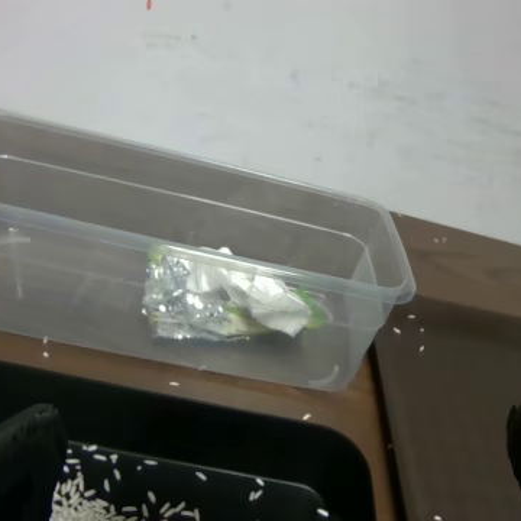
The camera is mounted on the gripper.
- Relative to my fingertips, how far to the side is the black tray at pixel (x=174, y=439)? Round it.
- Left: 6 cm
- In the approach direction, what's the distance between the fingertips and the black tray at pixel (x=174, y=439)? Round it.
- 11 cm
